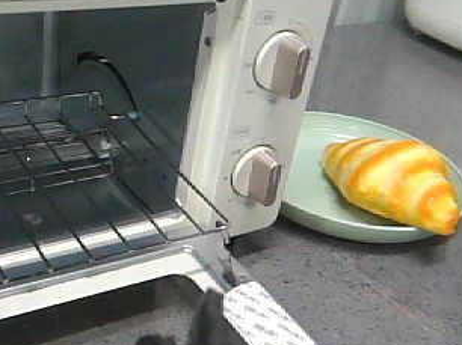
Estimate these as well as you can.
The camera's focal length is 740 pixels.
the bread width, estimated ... 6.2 cm.
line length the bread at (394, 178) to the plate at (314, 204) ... 7.0 cm.
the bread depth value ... 54.2 cm.
